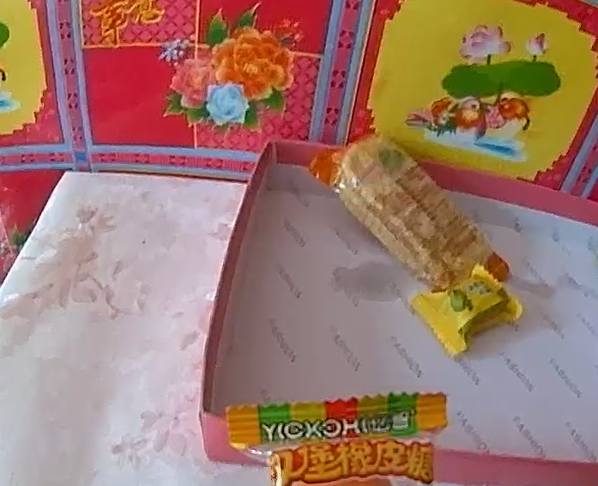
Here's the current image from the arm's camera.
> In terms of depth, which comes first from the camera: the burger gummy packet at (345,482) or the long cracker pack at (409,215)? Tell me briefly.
It's the burger gummy packet.
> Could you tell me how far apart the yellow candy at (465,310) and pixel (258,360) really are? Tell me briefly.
About 10.2 cm, straight-line.
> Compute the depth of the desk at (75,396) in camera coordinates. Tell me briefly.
Its depth is about 20.4 cm.
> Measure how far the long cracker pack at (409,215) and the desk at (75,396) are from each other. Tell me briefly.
I get 18.5 cm.
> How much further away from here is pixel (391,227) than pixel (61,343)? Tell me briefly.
Roughly 5.0 cm.
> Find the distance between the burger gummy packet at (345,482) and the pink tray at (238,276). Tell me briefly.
Somewhere around 16.5 cm.
